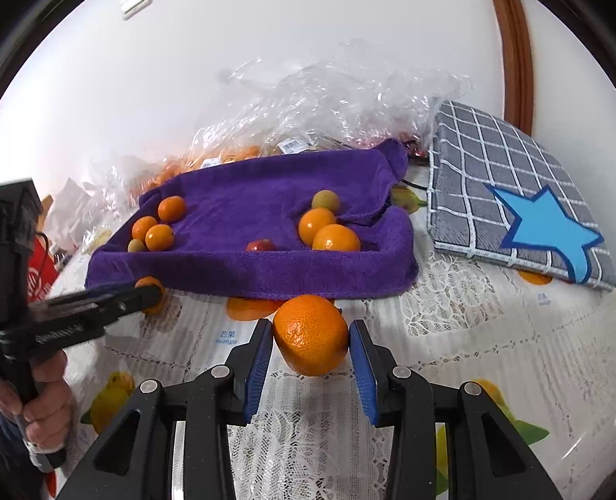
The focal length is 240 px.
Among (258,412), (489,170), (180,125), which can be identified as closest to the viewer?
(258,412)

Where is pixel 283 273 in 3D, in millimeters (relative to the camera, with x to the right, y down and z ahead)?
(-16, 16, 160)

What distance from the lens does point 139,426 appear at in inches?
1.68

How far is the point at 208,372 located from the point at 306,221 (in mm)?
145

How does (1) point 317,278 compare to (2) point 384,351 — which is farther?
(1) point 317,278

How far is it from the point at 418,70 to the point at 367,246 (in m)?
0.28

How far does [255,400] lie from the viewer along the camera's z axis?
0.236ft

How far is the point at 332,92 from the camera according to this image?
1.108ft

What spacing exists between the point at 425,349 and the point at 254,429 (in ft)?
0.36

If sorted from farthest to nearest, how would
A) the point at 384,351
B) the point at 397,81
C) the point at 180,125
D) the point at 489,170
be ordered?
the point at 180,125 > the point at 397,81 > the point at 489,170 > the point at 384,351

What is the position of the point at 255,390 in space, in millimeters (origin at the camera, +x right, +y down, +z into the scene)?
(-19, 50, 74)

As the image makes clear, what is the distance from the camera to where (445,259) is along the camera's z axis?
0.580ft

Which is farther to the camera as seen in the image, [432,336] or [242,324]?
[242,324]

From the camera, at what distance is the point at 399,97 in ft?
0.87

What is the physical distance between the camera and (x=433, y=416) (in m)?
0.05

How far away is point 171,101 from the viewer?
0.41m

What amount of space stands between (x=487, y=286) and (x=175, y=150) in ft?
2.03

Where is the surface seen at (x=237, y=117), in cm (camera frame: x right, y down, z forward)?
(-13.5, -25.6, 40.4)

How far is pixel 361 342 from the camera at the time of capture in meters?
0.10

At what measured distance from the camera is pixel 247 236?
23.8 cm

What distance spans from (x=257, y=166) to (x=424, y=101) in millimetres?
249

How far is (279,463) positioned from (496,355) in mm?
142

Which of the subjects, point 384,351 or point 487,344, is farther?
point 487,344
